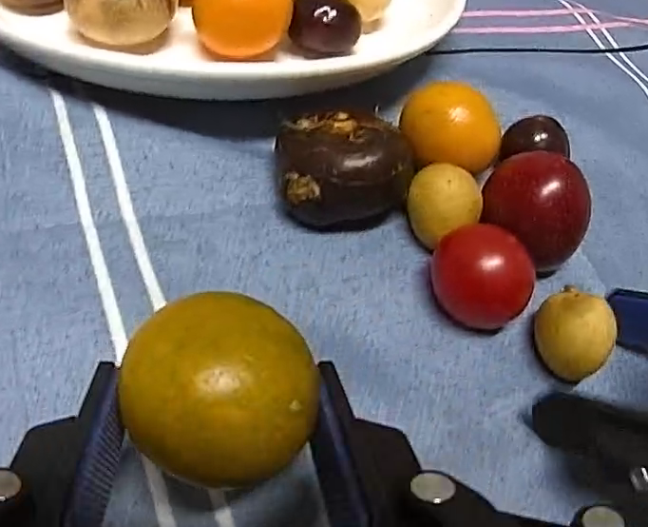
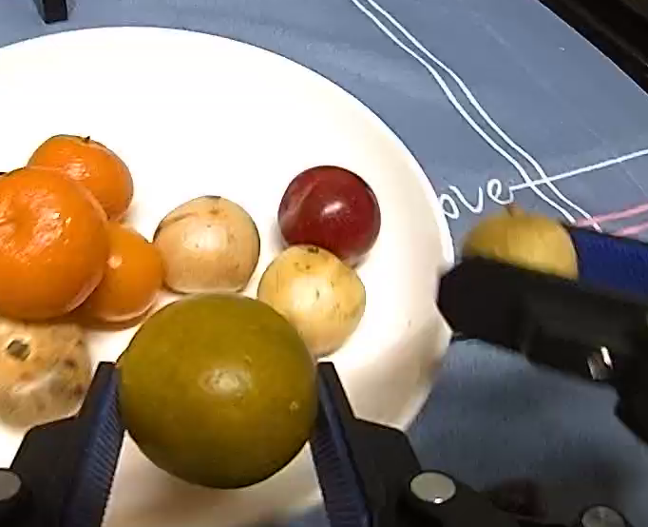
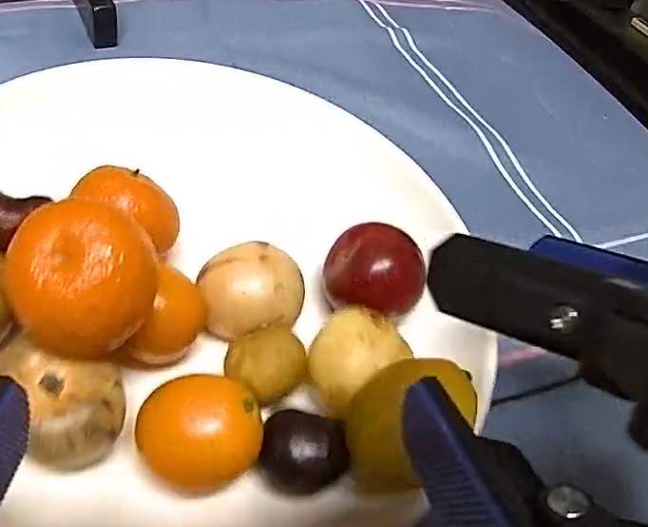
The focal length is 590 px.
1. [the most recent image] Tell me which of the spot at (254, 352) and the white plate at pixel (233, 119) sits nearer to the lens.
spot at (254, 352)
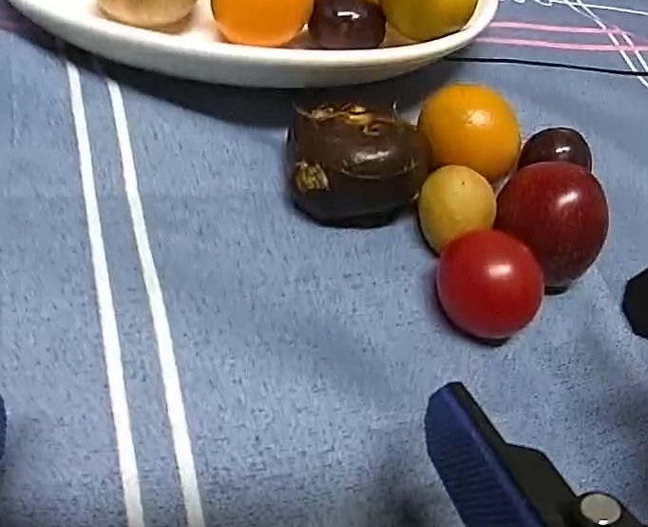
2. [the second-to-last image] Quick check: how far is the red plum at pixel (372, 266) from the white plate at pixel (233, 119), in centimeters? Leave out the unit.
12
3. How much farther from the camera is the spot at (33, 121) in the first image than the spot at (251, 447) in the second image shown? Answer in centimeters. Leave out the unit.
8
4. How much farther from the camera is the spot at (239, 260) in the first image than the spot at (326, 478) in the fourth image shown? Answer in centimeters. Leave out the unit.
4
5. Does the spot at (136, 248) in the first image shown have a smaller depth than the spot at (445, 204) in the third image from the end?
yes
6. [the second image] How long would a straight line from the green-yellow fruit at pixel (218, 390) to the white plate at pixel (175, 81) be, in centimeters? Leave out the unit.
23
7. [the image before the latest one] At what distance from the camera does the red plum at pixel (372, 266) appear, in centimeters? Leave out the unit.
22
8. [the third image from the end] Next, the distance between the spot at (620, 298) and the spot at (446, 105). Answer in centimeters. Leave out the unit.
27
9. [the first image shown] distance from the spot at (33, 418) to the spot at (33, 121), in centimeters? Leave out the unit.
10
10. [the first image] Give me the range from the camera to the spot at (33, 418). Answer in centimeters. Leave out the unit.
13
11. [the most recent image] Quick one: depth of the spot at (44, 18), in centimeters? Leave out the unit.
17
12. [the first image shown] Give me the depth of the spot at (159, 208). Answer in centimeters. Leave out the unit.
18
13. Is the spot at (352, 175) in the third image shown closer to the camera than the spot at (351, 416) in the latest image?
no
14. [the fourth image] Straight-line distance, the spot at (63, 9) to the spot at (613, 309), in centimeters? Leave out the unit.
21
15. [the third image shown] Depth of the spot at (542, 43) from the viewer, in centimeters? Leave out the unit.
52
